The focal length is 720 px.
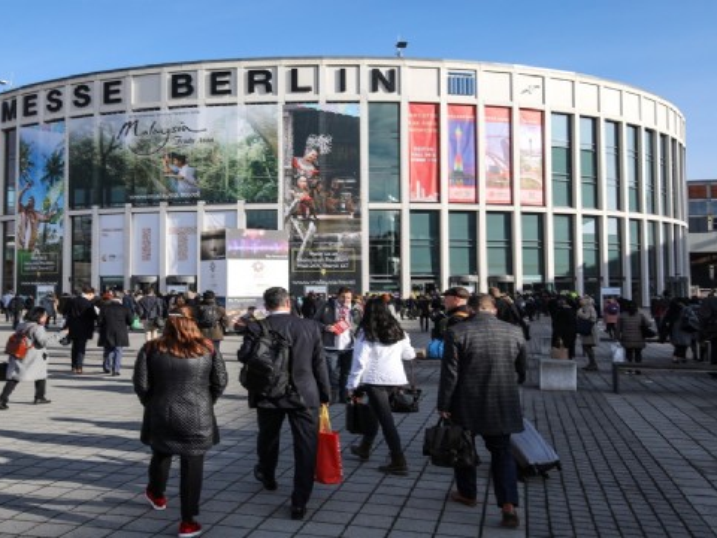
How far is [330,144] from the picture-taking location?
159 ft

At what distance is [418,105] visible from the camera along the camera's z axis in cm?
4962

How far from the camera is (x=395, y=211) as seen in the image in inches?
1927

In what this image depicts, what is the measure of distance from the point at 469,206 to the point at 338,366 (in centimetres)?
4021

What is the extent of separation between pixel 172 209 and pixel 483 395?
47.0m

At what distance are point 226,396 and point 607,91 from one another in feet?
167

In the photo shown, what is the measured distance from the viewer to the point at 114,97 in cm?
5136

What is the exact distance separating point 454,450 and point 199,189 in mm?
46298

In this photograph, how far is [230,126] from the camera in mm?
48970

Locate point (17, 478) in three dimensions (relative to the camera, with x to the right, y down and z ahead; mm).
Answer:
(-2936, 1807, 6006)

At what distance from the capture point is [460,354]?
529 cm

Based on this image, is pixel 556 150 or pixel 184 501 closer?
pixel 184 501

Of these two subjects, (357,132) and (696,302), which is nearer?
(696,302)

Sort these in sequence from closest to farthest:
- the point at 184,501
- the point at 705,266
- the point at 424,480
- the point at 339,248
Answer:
the point at 184,501 < the point at 424,480 < the point at 339,248 < the point at 705,266

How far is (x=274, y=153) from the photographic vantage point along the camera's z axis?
4848 centimetres

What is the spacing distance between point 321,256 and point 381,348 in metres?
41.5

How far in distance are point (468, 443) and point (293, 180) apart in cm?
4400

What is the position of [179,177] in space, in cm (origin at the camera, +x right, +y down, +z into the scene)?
(-1250, -644, 4961)

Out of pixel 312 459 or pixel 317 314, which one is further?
pixel 317 314

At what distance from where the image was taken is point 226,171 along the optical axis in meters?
48.9

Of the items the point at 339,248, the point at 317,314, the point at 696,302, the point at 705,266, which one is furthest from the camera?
the point at 705,266

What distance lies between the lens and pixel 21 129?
180 feet

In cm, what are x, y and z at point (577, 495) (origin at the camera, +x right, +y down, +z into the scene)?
(178, 185, 599)
